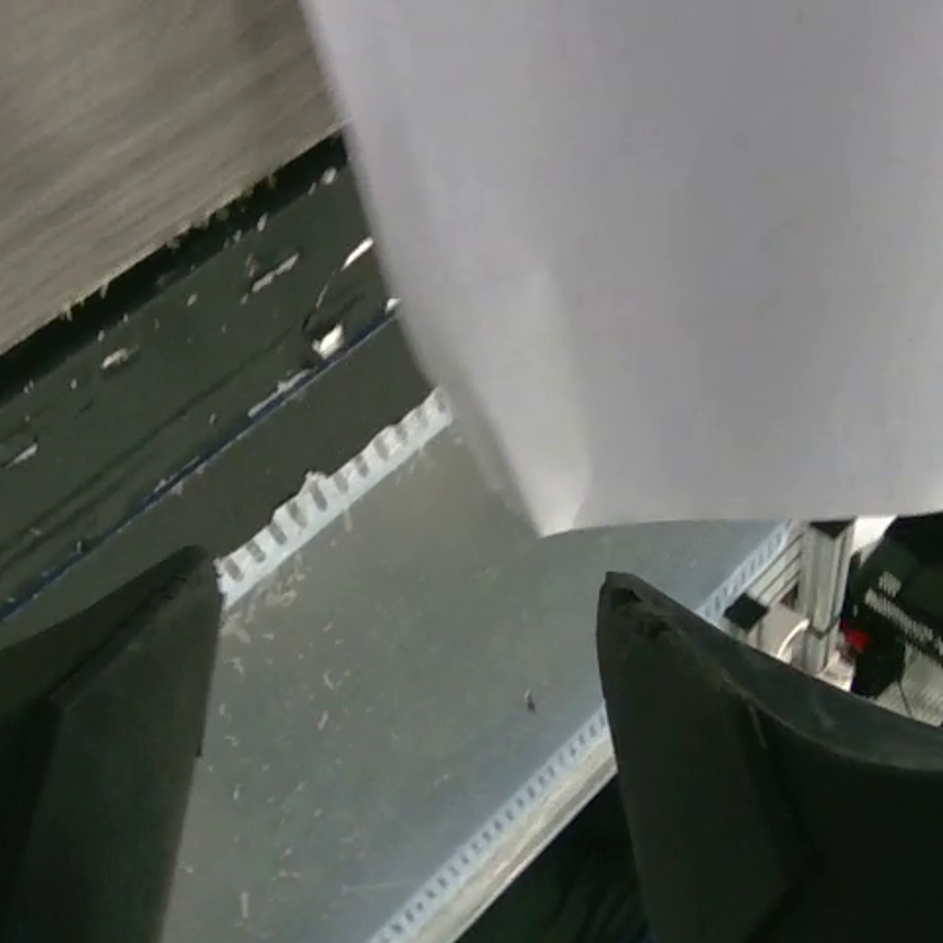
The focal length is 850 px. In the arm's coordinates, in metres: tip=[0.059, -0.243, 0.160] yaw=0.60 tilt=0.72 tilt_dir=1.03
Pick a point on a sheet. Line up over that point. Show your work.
Sheet: pixel (822, 250)
Going straight down, the gripper lands at: (86, 307)
Error right in the image ≈ 0.094 m
Error up in the image ≈ 0.042 m
Image right, in the arm's axes = (cos(yaw), sin(yaw)) = (cos(0.60), sin(0.60)) = (0.825, 0.565)
Image up, in the arm's axes = (-sin(yaw), cos(yaw)) = (-0.565, 0.825)
Move = error right * image right + error up * image up = 0.094 * (0.825, 0.565) + 0.042 * (-0.565, 0.825) = (0.054, 0.088) m
Target = tip + move = (0.059, -0.243) + (0.054, 0.088) = (0.113, -0.155) m
Distance to move = sqrt(0.054^2 + 0.088^2) = 0.103 m
Lined up already (within 0.02 m)? 0.103 >= 0.02, so no
